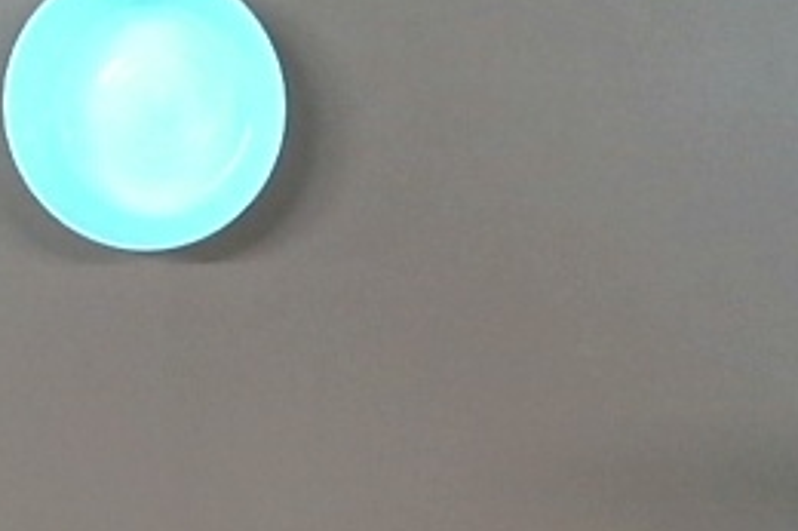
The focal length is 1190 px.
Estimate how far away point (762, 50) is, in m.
0.527
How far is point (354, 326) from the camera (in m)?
0.559
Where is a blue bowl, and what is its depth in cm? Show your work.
Pixel: (145, 81)
Opposite edges: (4, 105), (283, 105)
Span in the image = 283 - 4 = 279 px
Real span: about 12.0 cm
Distance = focal length * real span / span in the image = 1190 * 12.0 / 279 = 51.2 cm
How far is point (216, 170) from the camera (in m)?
0.538
